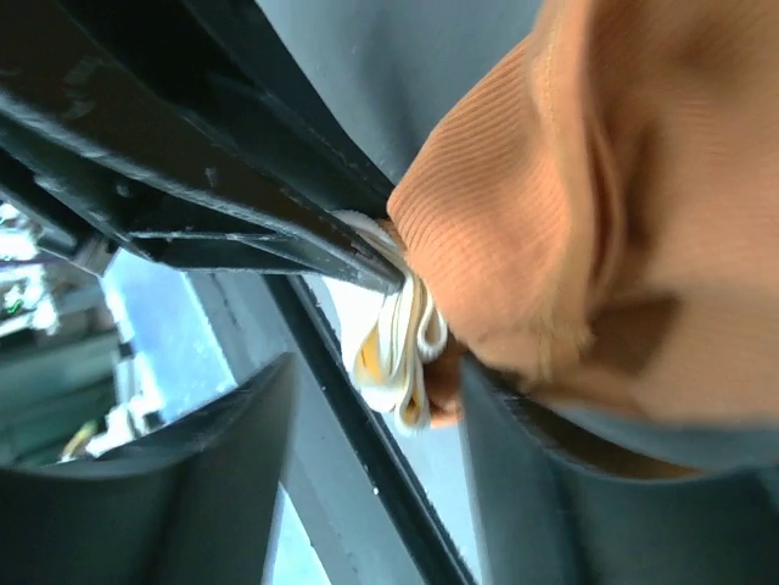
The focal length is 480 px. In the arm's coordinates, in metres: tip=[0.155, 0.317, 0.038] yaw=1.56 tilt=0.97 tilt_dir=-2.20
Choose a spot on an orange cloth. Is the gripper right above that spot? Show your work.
Orange cloth: pixel (586, 213)
Going straight down, the gripper lands at: (377, 361)
Offset right in the picture: about 0.059 m
Offset up in the picture: about 0.056 m
Picture right, in the arm's axes = (cos(yaw), sin(yaw)) = (cos(1.56), sin(1.56)) = (0.011, 1.000)
Picture up, in the arm's axes = (-sin(yaw), cos(yaw)) = (-1.000, 0.011)
Move = offset right * picture right + offset up * picture up = 0.059 * (0.011, 1.000) + 0.056 * (-1.000, 0.011) = (-0.055, 0.060) m
Goal = tip + move = (0.155, 0.317) + (-0.055, 0.060) = (0.100, 0.377) m
Length of the move = sqrt((-0.055)^2 + 0.060^2) = 0.081 m
Lined up (within 0.02 m)? 0.081 >= 0.02, so no
